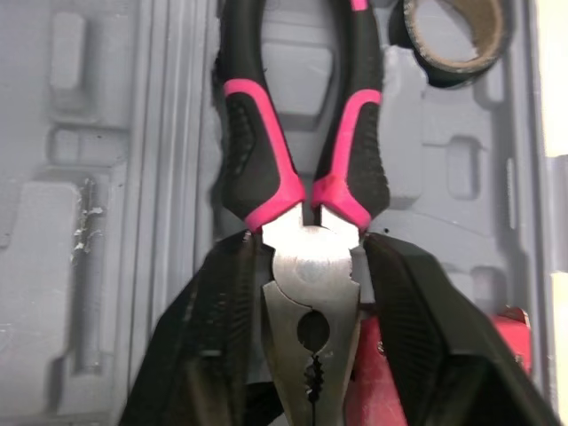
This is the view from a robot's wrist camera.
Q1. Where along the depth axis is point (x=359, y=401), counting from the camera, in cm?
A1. Around 10.2 centimeters

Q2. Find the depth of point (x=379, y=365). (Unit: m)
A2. Around 0.102 meters

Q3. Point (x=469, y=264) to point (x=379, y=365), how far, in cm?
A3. Around 4.8 centimeters

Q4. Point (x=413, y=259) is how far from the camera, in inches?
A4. Around 3.0 inches

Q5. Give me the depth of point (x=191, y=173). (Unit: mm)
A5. Around 102 millimeters

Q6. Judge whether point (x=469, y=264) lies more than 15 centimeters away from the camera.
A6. No

